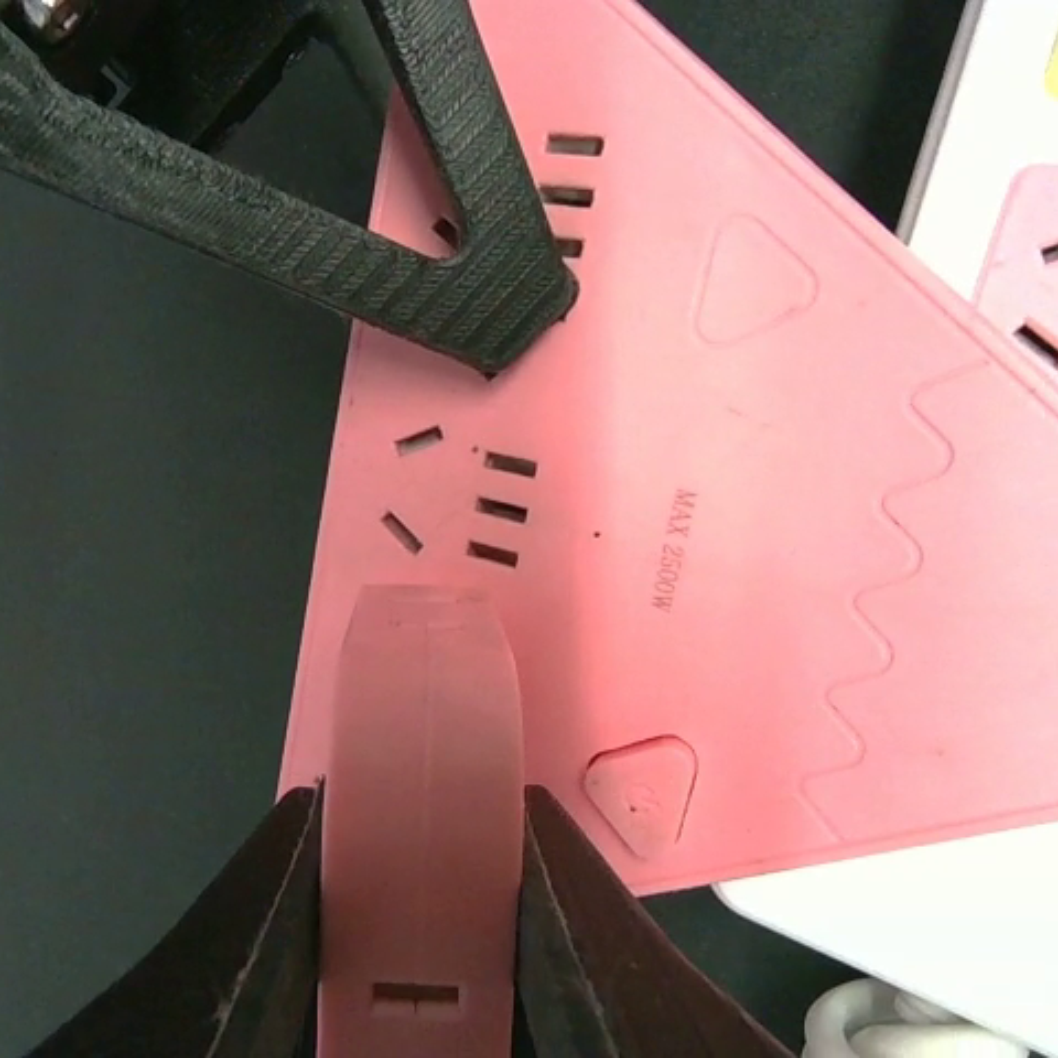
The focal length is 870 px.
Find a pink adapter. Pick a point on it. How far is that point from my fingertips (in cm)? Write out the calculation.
Where the fingertips would meet: pixel (418, 834), depth ~ 9.6 cm
Pink adapter: pixel (779, 516), depth ~ 10.3 cm
Forward = object depth - fingertip depth = 10.3 - 9.6 = 0.7 cm
Right of the fingertips ~ 4.3 cm
Down from the fingertips ~ -3.5 cm
Straight-line distance = sqrt(forward**2 + right**2 + down**2) = sqrt(0.7**2 + 4.3**2 + (-3.5)**2) = 5.6 cm
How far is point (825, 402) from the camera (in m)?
0.101
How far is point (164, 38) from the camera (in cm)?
13.7
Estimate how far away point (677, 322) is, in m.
0.107
